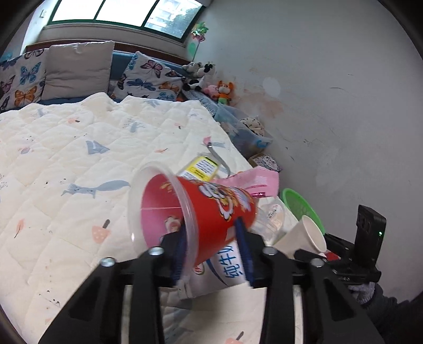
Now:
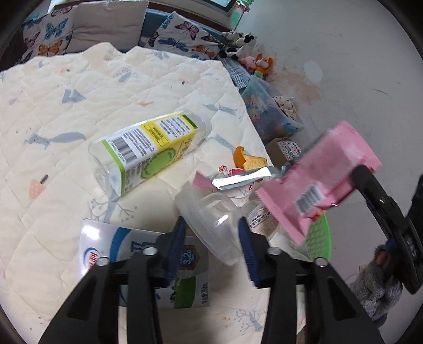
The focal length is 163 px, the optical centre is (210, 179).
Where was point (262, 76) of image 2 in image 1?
[226, 101]
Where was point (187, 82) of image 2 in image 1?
[181, 126]
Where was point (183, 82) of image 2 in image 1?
[179, 127]
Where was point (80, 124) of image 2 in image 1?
[118, 173]
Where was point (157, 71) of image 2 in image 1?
[156, 119]
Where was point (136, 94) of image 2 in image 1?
[151, 143]
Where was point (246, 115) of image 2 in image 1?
[232, 145]
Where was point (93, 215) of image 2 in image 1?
hidden
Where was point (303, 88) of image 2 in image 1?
[265, 105]
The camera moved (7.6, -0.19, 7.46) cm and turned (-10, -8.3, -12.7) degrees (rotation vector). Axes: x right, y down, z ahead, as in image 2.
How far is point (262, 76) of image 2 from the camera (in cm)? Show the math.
In image 1: (226, 101)
Lens distortion: too large to triangulate
Depth by eye ≈ 111.9 cm
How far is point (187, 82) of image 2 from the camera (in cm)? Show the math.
In image 1: (181, 126)
Lens distortion: too large to triangulate
Depth by eye ≈ 32.2 cm
